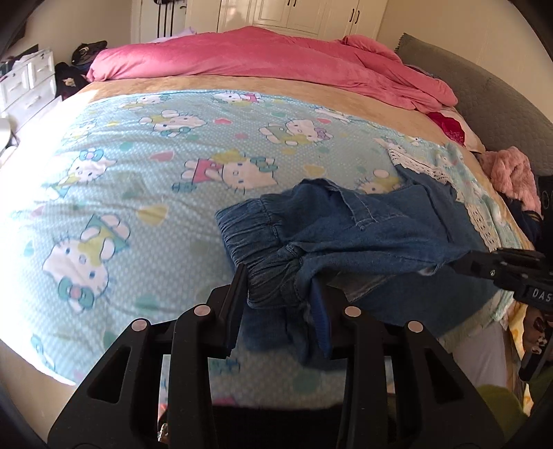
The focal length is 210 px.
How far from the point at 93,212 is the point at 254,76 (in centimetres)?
63.6

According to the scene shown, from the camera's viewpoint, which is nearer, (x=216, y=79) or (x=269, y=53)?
(x=216, y=79)

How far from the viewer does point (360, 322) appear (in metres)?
0.068

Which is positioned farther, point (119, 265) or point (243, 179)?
point (243, 179)

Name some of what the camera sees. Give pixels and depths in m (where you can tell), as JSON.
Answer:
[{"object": "light-blue cartoon-cat sheet", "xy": [156, 180], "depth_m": 0.231}, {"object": "grey headboard", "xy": [491, 97]}, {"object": "pink duvet", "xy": [259, 55], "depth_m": 0.563}]

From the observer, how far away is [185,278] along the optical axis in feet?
0.543

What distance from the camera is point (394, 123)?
1.853 ft

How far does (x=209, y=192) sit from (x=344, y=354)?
21.6 centimetres

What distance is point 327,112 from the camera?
44.7cm

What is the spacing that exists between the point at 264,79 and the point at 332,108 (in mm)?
252

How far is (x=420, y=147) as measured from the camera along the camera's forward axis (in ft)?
1.530

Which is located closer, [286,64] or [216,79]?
[216,79]

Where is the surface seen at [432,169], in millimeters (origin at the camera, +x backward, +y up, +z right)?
(-402, 124, 378)

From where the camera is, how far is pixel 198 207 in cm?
21.7

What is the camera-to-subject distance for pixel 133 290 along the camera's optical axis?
14.6 centimetres

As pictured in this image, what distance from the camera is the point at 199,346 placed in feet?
0.188

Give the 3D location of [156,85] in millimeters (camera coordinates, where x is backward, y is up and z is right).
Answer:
(-451, 388, -344)

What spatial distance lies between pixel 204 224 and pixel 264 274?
0.349ft
